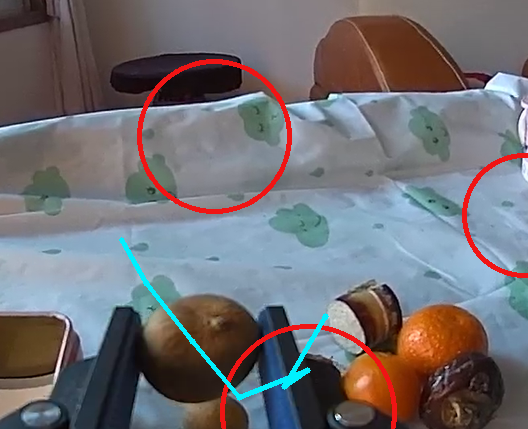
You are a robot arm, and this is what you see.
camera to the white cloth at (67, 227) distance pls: ~0.355 m
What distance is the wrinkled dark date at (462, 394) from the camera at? ~0.181 m
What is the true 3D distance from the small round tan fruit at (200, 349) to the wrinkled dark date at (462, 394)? ~0.131 m
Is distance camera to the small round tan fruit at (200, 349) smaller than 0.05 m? No
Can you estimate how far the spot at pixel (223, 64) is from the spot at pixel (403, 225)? ~1.851 m
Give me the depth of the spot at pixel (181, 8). ~2.351 m
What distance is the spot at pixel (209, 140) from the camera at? ~0.441 m
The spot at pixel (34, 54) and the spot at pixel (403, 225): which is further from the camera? The spot at pixel (34, 54)
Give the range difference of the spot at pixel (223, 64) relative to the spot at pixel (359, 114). ~1.585 m
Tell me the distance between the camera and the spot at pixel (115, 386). ~0.088 m
